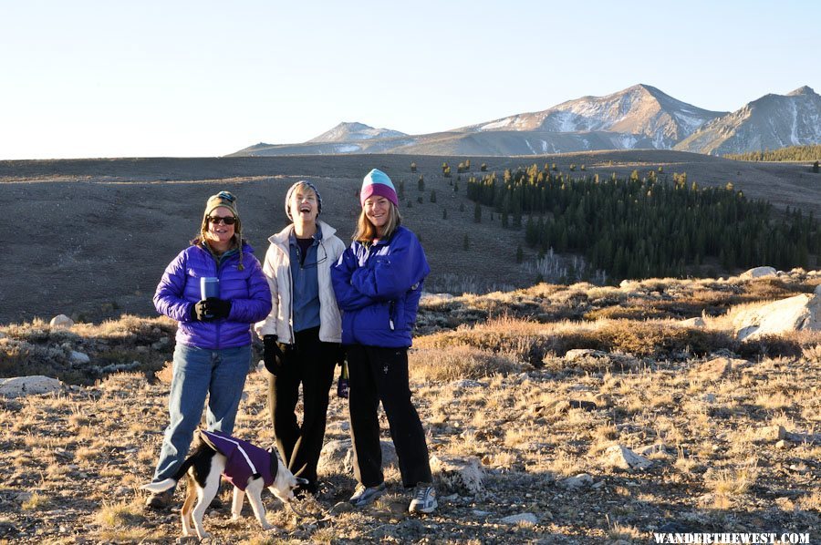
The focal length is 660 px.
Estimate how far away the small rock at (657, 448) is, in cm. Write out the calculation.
Opposite edges: (636, 451), (674, 447)
True span ≈ 36.6 cm
Apparent span = √((674 − 636)² + (451 − 447)²) = 38 px
Depth = focal length × true span ÷ apparent span = 660 × 36.6 ÷ 38 = 635.7 cm
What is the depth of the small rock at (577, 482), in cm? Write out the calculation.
Opposite edges: (562, 486), (592, 478)
True span ≈ 25.7 cm
Apparent span = √((592 − 562)² + (486 − 478)²) = 31 px
Depth = focal length × true span ÷ apparent span = 660 × 25.7 ÷ 31 = 547.2 cm
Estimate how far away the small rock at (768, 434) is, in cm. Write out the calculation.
Opposite edges: (754, 435), (786, 432)
True span ≈ 31.6 cm
Apparent span = √((786 − 754)² + (435 − 432)²) = 32 px
Depth = focal length × true span ÷ apparent span = 660 × 31.6 ÷ 32 = 651.8 cm
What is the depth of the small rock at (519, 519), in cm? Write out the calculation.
Opposite edges: (501, 519), (537, 521)
True span ≈ 25.7 cm
Apparent span = √((537 − 501)² + (521 − 519)²) = 36 px
Depth = focal length × true span ÷ apparent span = 660 × 25.7 ÷ 36 = 471.2 cm
